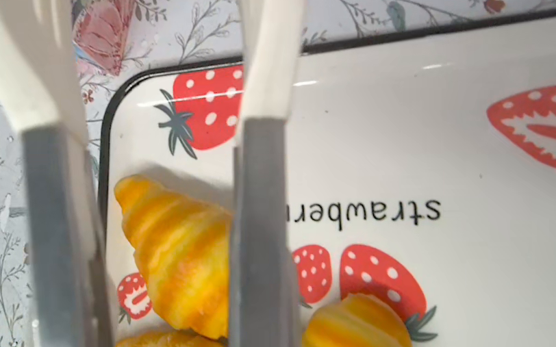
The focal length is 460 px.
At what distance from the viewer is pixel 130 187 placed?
31.4 centimetres

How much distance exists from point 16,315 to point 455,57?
36.7cm

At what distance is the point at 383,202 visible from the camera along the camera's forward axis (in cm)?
31.0

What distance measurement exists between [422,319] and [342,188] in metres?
0.084

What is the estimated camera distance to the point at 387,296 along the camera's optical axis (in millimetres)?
302

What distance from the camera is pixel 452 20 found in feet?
1.062

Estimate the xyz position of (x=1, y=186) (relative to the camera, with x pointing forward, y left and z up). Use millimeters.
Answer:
(369, 247, -11)

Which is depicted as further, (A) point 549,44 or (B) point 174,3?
(B) point 174,3

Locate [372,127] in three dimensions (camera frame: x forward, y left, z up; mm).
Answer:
(318, -57, 28)

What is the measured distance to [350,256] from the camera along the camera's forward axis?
0.309 meters

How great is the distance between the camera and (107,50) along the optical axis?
33.9cm

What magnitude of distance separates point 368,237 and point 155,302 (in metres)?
0.140

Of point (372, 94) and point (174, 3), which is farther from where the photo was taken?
point (174, 3)

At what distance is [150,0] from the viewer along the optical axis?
36.9 cm

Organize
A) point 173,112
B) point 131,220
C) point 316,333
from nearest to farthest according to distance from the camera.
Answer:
point 316,333
point 131,220
point 173,112

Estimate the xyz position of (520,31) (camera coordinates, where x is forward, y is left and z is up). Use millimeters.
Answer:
(301, -134, 78)

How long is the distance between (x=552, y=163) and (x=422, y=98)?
0.074 meters

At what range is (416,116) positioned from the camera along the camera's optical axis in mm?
314

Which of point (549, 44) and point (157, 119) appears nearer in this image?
point (549, 44)

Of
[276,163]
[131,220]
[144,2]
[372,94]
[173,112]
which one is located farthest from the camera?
[144,2]

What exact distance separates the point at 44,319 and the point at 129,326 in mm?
293

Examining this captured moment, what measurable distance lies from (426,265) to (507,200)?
5.6cm

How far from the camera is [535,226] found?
29.4 centimetres
